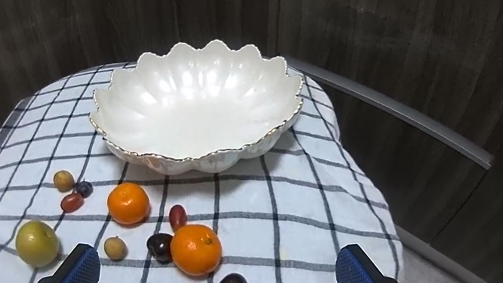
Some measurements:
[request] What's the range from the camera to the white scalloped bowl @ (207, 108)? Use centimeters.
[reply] around 43.2 cm
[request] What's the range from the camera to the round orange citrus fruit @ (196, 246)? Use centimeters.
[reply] around 23.3 cm
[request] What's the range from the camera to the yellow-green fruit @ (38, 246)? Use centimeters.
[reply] around 23.1 cm
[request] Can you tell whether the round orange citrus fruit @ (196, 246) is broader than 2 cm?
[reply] yep
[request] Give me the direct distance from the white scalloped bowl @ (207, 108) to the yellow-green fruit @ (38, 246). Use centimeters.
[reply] around 30.1 cm
